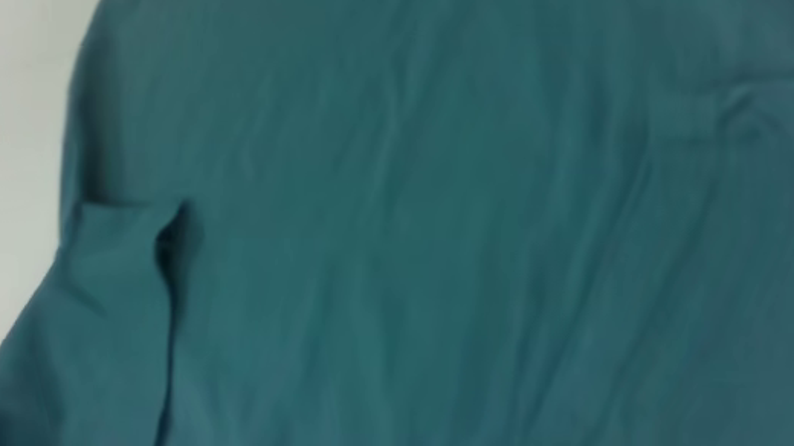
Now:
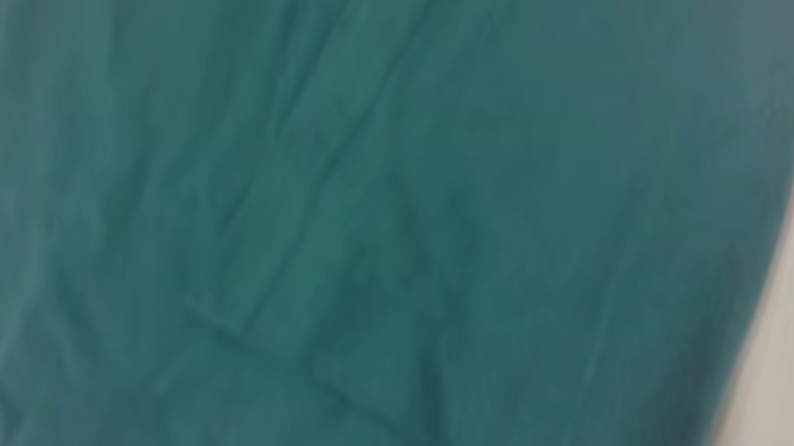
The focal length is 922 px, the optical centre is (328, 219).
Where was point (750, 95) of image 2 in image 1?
out of view
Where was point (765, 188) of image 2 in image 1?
out of view
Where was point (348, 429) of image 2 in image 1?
out of view
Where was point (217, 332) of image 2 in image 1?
out of view
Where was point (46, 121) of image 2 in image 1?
[333, 425]
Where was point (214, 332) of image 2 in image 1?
out of view
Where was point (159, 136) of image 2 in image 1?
[425, 438]
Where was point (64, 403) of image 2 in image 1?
out of view
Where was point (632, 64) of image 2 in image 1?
out of view
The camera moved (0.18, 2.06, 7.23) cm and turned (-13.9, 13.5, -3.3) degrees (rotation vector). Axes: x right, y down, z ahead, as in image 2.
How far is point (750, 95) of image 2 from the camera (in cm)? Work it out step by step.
In image 1: out of view, so can't triangulate
Depth by eye ≈ 21.0 cm
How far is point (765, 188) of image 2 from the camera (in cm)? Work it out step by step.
In image 1: out of view, so can't triangulate
Depth by eye ≈ 20.4 cm
